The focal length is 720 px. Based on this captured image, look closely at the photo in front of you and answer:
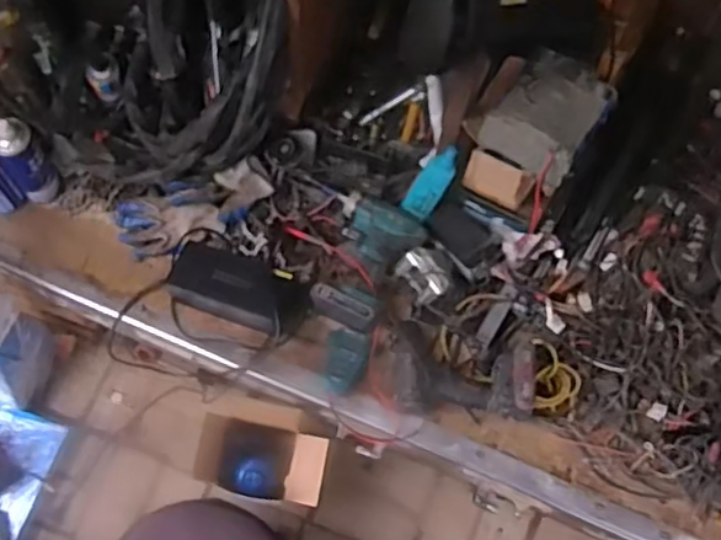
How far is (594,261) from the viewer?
118.7 cm

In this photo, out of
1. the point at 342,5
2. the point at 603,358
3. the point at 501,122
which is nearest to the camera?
the point at 501,122

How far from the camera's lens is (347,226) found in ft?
3.953

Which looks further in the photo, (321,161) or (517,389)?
(321,161)

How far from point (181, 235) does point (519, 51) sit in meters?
0.599

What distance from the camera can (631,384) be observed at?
1119mm

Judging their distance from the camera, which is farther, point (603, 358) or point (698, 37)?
point (698, 37)

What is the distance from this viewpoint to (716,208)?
120.9cm

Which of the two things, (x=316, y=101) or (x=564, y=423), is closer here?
(x=564, y=423)

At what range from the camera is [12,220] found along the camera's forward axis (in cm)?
121.1

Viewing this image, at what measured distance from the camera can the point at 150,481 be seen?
138.7 centimetres

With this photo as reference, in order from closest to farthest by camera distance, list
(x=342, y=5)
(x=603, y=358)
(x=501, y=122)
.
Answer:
(x=501, y=122), (x=603, y=358), (x=342, y=5)

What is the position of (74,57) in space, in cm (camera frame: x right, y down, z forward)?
(-45.4, -32.9, 118.0)

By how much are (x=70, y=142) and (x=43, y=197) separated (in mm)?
113

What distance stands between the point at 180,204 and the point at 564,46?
641 millimetres

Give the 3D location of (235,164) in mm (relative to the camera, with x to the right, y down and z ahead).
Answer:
(-199, -161, 1164)

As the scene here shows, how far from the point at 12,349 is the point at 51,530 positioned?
37.7 cm

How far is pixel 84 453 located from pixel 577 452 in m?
0.946

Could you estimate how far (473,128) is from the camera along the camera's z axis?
3.565 feet

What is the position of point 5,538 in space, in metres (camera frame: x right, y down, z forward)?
(-0.642, 0.483, 1.225)

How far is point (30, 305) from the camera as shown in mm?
1360

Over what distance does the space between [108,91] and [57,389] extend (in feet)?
2.037

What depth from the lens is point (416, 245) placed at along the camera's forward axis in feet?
3.760
